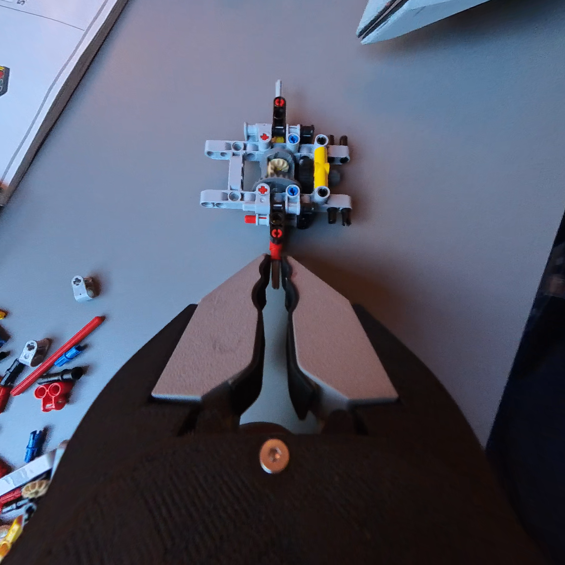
**Question:** The surface at <186, 369> vs the surface at <179, 75>, which is nearer the lens?
(A) the surface at <186, 369> (B) the surface at <179, 75>
**Answer:** (A)

**Question:** In this picture, how far from the camera is the surface at <254, 323>?
(A) 0.143 m (B) 0.088 m (C) 0.054 m (D) 0.033 m
**Answer:** (B)

**Question:** Range to the surface at <563, 476>?
(A) 0.271 m (B) 0.052 m (C) 0.156 m (D) 0.090 m
**Answer:** (C)

**Question:** depth from camera for the surface at <165, 76>
(A) 0.116 m (B) 0.178 m (C) 0.275 m (D) 0.075 m
**Answer:** (B)

**Question:** What's farther from the viewpoint: the surface at <523, 521> or the surface at <313, 376>?
(A) the surface at <523, 521> (B) the surface at <313, 376>
**Answer:** (A)

